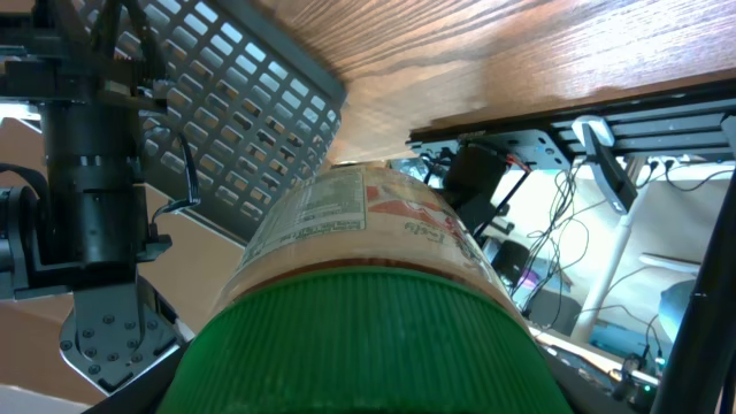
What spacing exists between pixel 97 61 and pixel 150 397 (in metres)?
0.232

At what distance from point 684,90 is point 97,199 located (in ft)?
1.422

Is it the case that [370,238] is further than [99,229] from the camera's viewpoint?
No

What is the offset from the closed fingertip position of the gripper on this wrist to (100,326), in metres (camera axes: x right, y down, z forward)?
(-0.174, 0.044, 0.149)

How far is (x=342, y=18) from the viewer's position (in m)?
0.425

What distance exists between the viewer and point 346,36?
0.451m

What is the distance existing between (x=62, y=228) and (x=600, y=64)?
1.380 feet

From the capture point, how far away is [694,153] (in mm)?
312

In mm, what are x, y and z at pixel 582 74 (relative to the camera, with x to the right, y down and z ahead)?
(190, -115, 322)

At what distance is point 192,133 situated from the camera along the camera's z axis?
0.452m

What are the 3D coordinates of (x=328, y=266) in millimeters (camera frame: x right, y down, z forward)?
(-7, 11, 69)

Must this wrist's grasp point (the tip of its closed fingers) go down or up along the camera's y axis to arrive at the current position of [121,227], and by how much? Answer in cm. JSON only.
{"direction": "up", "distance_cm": 2.0}

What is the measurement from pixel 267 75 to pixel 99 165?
30.0 centimetres

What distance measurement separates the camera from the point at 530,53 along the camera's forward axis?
1.083 ft

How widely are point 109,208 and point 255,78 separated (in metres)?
0.297

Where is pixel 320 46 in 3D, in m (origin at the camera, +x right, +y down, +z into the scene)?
(-0.060, -0.215, 0.502)

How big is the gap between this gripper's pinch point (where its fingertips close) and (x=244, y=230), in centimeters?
41.5

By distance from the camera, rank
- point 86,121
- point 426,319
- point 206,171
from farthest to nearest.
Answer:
1. point 206,171
2. point 86,121
3. point 426,319

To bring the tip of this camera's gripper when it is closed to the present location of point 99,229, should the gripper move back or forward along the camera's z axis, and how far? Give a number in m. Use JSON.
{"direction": "forward", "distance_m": 0.151}

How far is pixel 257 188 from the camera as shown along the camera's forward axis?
484mm

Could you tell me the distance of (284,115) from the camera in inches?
19.98

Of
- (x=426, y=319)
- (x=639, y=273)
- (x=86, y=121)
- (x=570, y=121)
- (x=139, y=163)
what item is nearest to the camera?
(x=426, y=319)

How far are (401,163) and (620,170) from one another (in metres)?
0.403

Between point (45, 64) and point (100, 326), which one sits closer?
point (45, 64)

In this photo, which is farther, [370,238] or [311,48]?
[311,48]

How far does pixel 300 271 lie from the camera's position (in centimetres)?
6.9

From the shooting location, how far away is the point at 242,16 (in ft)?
1.586
